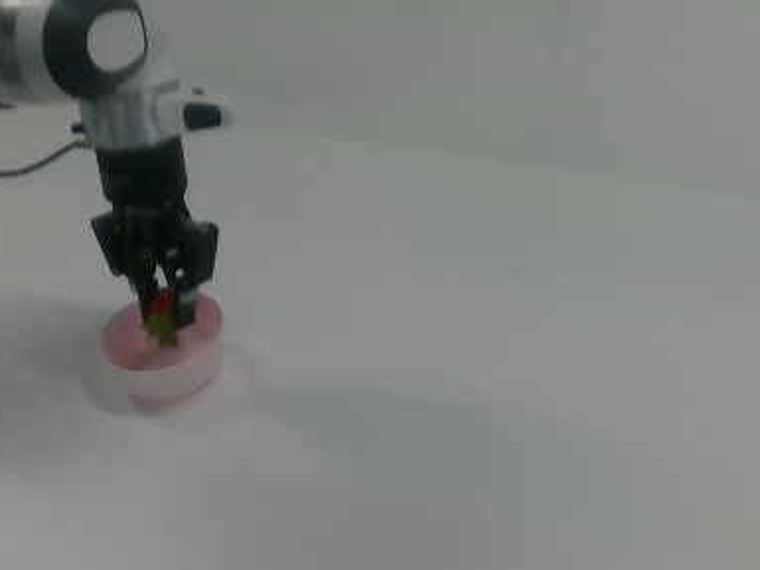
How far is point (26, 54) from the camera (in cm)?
89.9
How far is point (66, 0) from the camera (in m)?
0.903
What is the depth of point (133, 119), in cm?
100.5
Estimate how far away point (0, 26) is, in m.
0.905
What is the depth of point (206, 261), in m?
1.058
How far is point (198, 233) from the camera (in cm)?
103.5
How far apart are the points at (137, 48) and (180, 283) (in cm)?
22.6
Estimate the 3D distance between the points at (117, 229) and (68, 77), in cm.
22.9
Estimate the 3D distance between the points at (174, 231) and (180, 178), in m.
0.047
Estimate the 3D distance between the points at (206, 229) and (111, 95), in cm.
14.2
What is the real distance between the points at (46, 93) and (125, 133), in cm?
10.0
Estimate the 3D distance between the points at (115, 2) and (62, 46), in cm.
6.3
